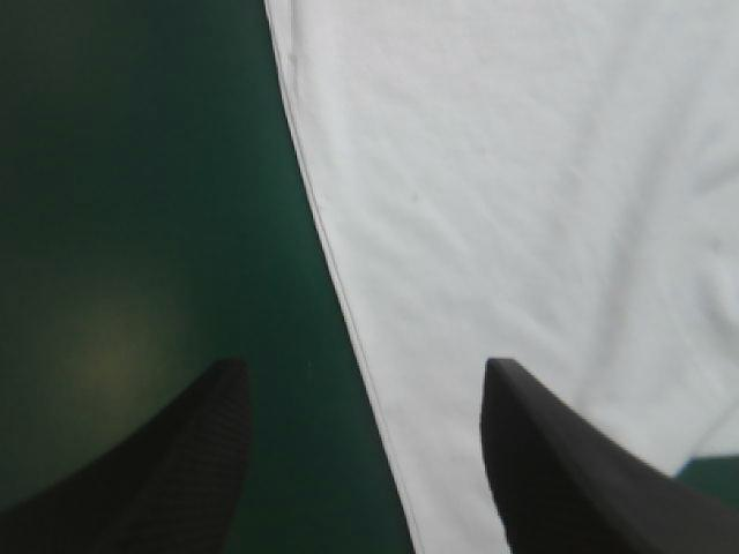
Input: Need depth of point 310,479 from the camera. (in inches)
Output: 10.9 in.
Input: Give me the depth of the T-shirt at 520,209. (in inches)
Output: 11.2 in.
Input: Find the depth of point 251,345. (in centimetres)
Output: 27.8 cm.
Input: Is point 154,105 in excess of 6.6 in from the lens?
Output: Yep.
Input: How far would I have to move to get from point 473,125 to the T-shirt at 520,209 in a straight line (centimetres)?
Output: 4.8 cm.
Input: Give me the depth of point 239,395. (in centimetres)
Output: 10.9 cm.
